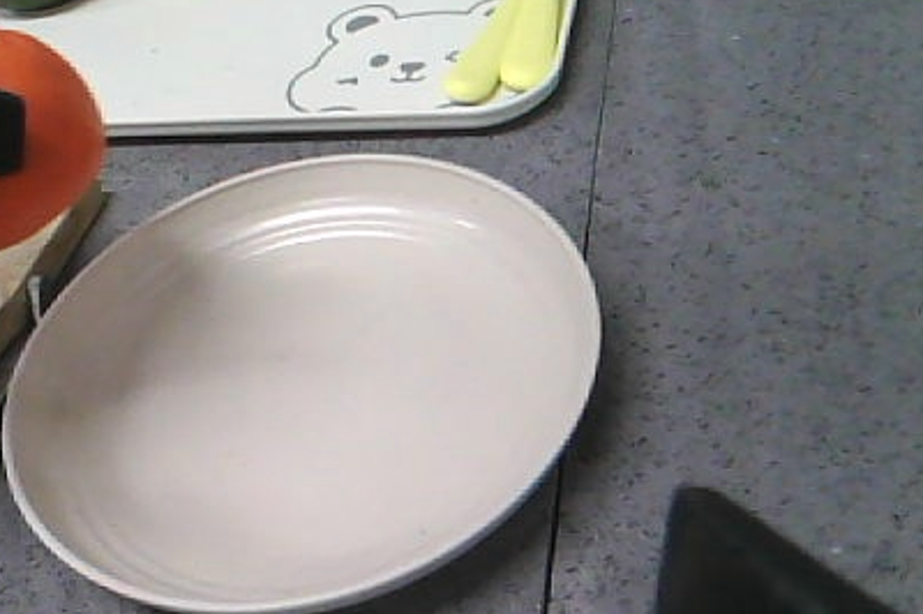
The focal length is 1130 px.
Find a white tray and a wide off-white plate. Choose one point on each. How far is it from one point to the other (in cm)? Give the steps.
White tray: pixel (248, 24), depth ≈ 58.9 cm
Wide off-white plate: pixel (319, 372), depth ≈ 38.9 cm
Gap in the image plane ≈ 16.9 cm
Depth gap = 58.9 − 38.9 = 20.0 cm
Straight-line distance = √(gap in the image plane² + depth gap²) = √(16.9² + 20.0²) = 26.2 cm
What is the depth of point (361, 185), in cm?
43.6
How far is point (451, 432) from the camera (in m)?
0.35
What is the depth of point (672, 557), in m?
0.11
